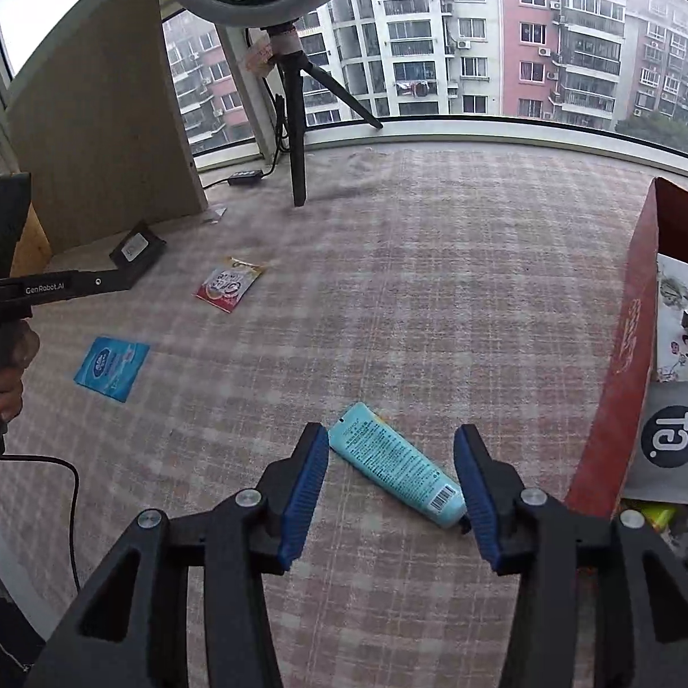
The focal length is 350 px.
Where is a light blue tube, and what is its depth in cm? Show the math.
Pixel: (398, 465)
Opposite edges: (382, 489), (416, 448)
Size in pixels = √((416 − 382)² + (489 − 448)²) = 53 px
True size ≈ 3.2 cm
Depth = focal length × true size / size in pixels = 350 × 3.2 / 53 = 21.1 cm
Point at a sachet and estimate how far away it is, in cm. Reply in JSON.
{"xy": [228, 287], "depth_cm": 32.0}
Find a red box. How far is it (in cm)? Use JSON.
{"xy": [629, 360], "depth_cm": 16.7}
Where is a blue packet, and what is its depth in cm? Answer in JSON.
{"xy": [111, 367], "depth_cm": 28.8}
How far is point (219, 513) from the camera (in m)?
0.066
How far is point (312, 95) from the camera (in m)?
0.417
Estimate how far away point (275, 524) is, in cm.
6.9
